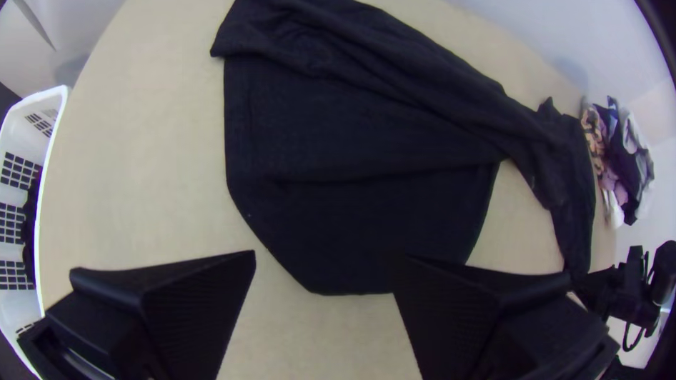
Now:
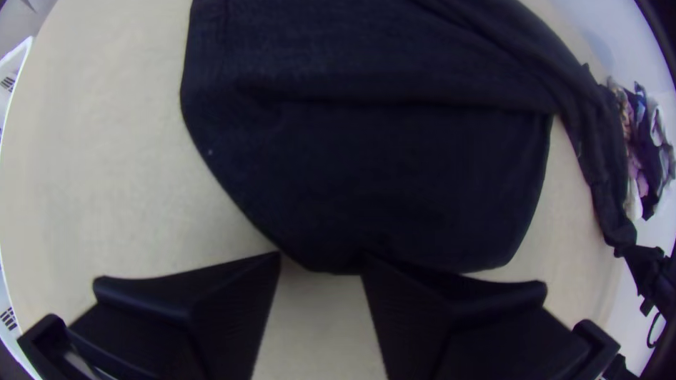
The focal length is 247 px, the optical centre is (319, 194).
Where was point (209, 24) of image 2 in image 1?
[239, 123]
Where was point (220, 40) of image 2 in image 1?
[249, 138]
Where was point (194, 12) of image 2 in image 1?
[226, 110]
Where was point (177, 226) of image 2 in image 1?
hidden
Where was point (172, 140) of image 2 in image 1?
[221, 206]
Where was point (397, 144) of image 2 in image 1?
[366, 207]
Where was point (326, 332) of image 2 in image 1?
[325, 331]
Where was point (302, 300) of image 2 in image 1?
[309, 308]
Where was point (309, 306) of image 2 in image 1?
[313, 312]
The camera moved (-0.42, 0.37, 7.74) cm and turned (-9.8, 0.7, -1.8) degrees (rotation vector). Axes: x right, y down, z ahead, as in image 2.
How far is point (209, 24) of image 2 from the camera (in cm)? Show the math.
Same point in image 1: (239, 123)
Lens distortion: too large to triangulate
Depth by eye ≈ 11.1 cm
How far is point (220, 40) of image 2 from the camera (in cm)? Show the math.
Same point in image 1: (249, 138)
Lens distortion: too large to triangulate
Depth by eye ≈ 11.1 cm
